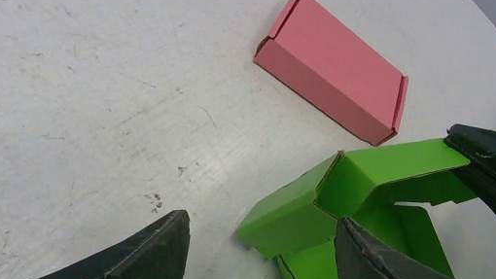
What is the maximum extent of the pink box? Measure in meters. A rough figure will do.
0.13
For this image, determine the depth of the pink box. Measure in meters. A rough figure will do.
0.30
